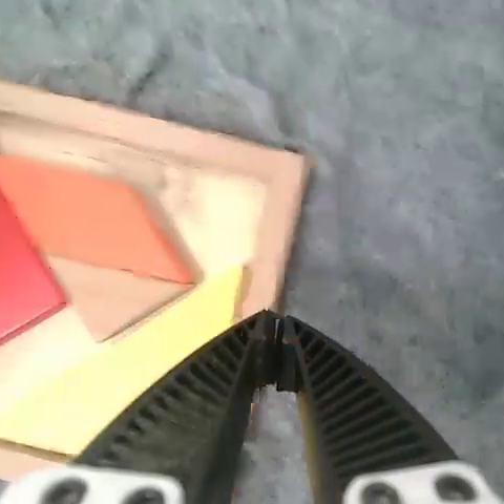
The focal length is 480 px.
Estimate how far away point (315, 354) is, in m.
0.115
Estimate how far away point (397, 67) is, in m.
0.165
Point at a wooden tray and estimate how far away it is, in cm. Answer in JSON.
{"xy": [230, 193], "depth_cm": 16.1}
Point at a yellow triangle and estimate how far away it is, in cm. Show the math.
Pixel: (62, 415)
Edge pixels: (23, 443), (233, 308)
Apparent span = √((233 - 23)² + (443 - 308)²) = 250 px
Physical span ≈ 8.0 cm
Distance from the camera = focal length × physical span / apparent span = 480 × 8.0 / 250 = 15.4 cm
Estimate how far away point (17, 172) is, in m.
0.154
